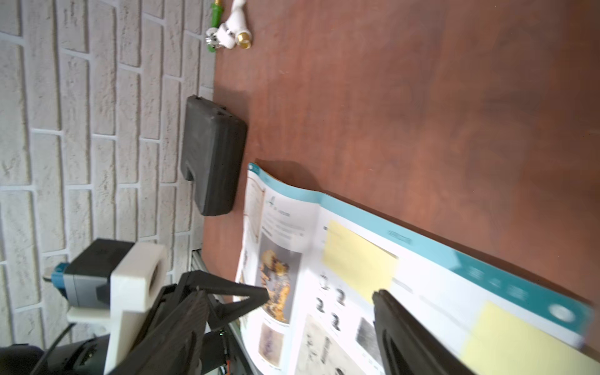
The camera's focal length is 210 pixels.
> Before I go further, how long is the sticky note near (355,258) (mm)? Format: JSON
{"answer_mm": 75}
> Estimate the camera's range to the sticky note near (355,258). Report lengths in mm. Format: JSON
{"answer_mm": 212}
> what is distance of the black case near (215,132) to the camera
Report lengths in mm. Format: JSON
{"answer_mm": 368}
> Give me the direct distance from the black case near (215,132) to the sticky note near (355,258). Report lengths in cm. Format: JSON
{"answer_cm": 29.6}
